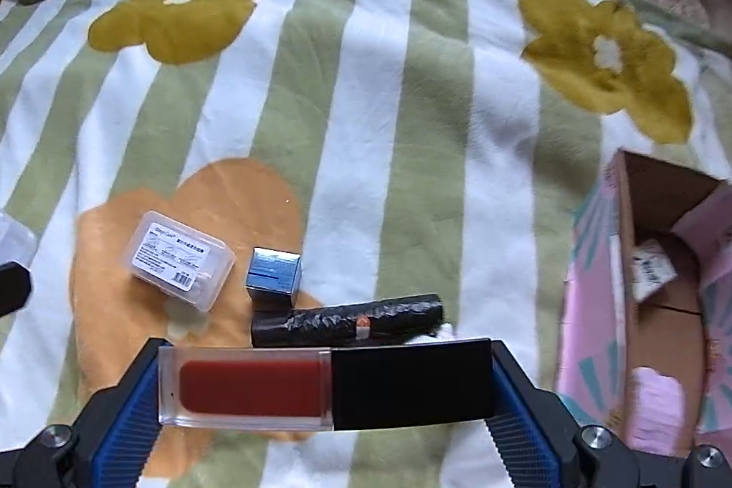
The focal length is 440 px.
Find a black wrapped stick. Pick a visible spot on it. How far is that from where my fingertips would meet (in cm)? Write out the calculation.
Where the fingertips would meet: at (325, 349), depth ~ 12.9 cm
Black wrapped stick: at (347, 317), depth ~ 32.3 cm
Forward = object depth - fingertip depth = 32.3 - 12.9 = 19.4 cm
Right of the fingertips ~ 1.8 cm
Down from the fingertips ~ 3.0 cm
Straight-line distance = sqrt(forward**2 + right**2 + down**2) = sqrt(19.4**2 + 1.8**2 + 3.0**2) = 19.7 cm
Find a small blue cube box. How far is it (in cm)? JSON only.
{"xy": [275, 275], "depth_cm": 33.8}
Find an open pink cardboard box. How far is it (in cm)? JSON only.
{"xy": [673, 335], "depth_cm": 30.5}
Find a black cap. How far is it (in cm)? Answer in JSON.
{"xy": [413, 382], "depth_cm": 9.6}
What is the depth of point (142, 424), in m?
0.09
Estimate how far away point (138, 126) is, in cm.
42.6
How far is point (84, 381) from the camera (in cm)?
31.4
